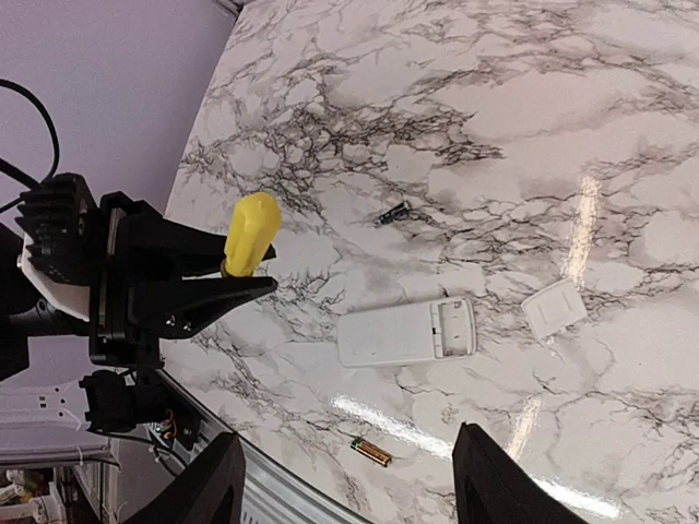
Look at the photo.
**please estimate depth for the remote control near (404, 333)
(in millimeters)**
about 324 millimeters

**From this vantage point, how far off is the dark battery near (393, 212) (millimeters)?**
about 362 millimeters

**the gold battery near (371, 451) further from lens than the small white cover near (555, 308)**
yes

**Give an estimate of the distance between point (38, 265) and the small white cover near (555, 308). (in millimeters)**
about 331 millimeters

**More than 200 millimeters between the camera and point (608, 151)?**
yes

**Need depth of point (437, 423) from the camera. (in millimeters)**
about 309 millimeters

**How far does the camera sit from point (122, 388) (millimeters)?**
about 458 millimeters

**Let me check the distance from the gold battery near (371, 451) to the dark battery near (393, 212). (in millimeters)**
about 234 millimeters

